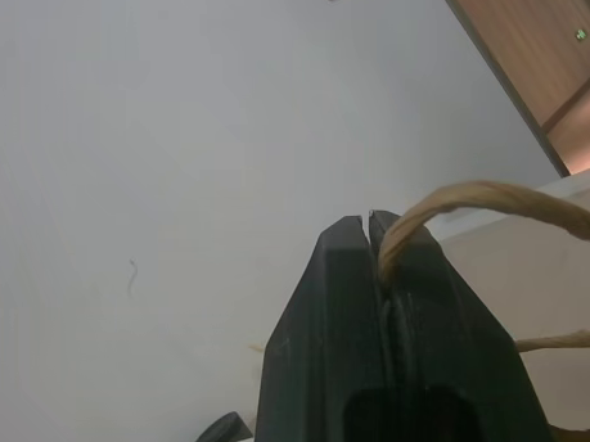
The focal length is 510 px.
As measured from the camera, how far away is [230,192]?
805mm

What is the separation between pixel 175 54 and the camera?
2.690ft

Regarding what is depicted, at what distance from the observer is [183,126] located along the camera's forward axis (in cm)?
80.2

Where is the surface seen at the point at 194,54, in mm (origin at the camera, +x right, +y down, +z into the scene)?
(-163, -274, 832)

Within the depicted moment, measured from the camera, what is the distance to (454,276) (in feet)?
0.226

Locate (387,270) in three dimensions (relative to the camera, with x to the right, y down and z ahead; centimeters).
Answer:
(1.3, 0.7, 7.0)

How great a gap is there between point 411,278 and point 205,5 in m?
0.892

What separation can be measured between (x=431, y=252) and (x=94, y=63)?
82.2 cm

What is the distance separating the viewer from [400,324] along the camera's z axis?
63 mm

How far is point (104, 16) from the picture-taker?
0.798 meters

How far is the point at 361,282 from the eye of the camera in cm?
6.8

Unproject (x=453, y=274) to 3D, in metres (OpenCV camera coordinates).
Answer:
(0.022, 0.007, 0.069)

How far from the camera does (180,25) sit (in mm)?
833

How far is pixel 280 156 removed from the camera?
85.3cm
